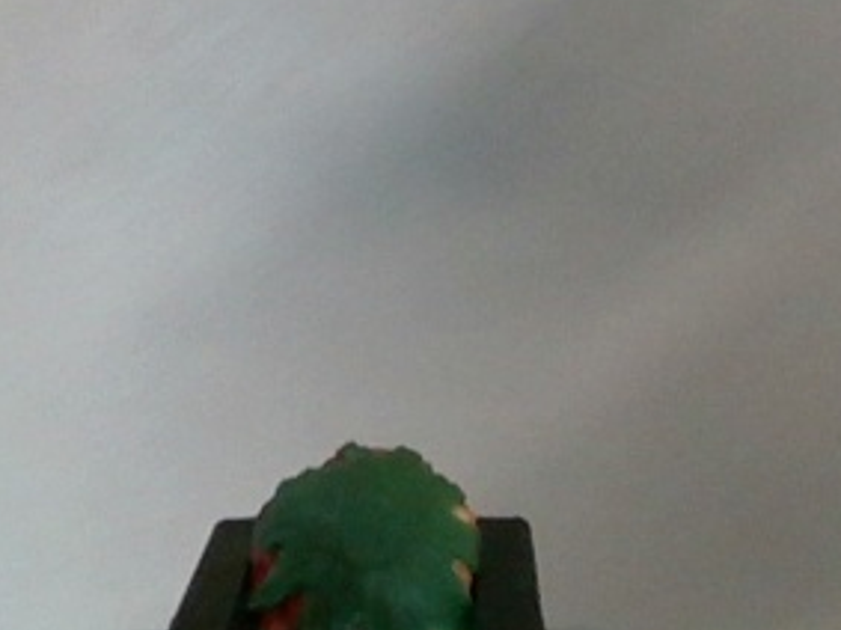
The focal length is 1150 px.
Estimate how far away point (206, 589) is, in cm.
13.8
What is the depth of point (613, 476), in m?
0.383
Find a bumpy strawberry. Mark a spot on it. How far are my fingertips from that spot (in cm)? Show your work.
Where the fingertips would meet: at (371, 578), depth ≈ 16.4 cm
Bumpy strawberry: at (364, 569), depth ≈ 13.9 cm
Ahead = object depth - fingertip depth = 13.9 - 16.4 = -2.5 cm
Right of the fingertips ≈ 0.1 cm
Down from the fingertips ≈ -1.0 cm
Straight-line distance = √(ahead² + right² + down²) = √((-2.5)² + 0.1² + (-1.0)²) = 2.7 cm
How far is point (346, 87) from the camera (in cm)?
34.2
